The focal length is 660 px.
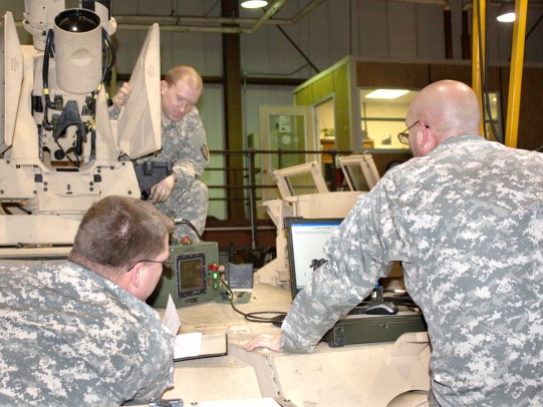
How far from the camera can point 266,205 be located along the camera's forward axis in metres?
4.00

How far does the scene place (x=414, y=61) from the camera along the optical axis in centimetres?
966

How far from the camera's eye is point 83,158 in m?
2.70

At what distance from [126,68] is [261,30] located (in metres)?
2.35

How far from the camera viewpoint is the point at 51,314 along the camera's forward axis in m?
1.35

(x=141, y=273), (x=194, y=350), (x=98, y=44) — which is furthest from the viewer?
(x=98, y=44)

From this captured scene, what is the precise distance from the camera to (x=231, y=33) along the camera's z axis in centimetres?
1058

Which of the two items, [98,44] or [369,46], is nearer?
[98,44]

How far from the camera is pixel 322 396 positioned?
190cm

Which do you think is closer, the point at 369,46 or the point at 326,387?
the point at 326,387

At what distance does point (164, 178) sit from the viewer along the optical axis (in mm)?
2906

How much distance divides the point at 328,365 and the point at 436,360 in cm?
35

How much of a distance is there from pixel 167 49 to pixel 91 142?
8.30 meters

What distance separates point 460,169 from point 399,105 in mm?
8411

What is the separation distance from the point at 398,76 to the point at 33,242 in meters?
7.80

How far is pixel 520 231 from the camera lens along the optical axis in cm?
167

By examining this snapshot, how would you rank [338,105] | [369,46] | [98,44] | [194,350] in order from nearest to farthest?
[194,350] → [98,44] → [338,105] → [369,46]

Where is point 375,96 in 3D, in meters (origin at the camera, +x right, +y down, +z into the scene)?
(1.52, -1.55, 9.63)

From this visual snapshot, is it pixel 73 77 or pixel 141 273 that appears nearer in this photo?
pixel 141 273

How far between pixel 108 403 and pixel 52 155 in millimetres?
1539

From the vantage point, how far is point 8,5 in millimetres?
9893

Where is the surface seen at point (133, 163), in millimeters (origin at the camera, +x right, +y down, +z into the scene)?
(-591, -171, 2856)

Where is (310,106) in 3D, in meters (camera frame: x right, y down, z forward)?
(0.61, -1.51, 10.33)
